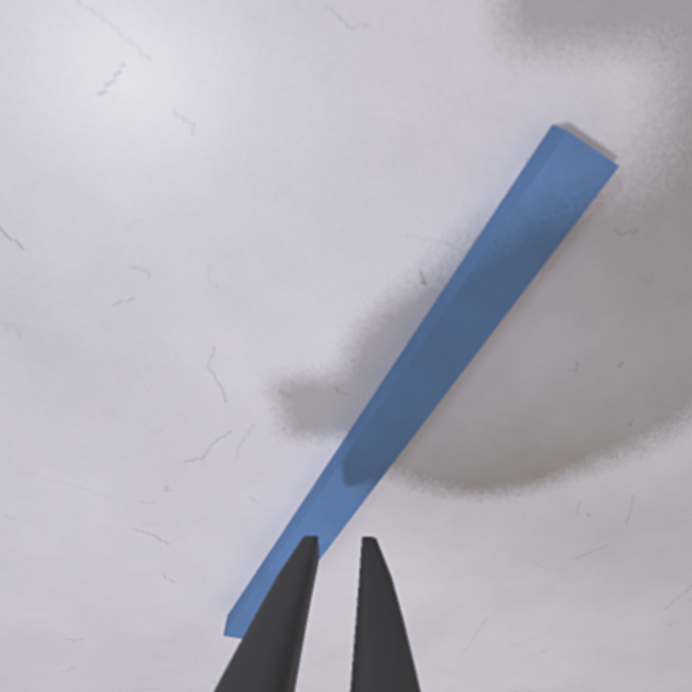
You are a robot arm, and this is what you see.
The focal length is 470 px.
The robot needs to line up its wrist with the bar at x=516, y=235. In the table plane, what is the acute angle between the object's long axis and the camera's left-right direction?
64 degrees
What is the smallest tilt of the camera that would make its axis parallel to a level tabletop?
57 degrees
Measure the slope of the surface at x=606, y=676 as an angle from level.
0 degrees
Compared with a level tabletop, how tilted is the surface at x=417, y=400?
0 degrees
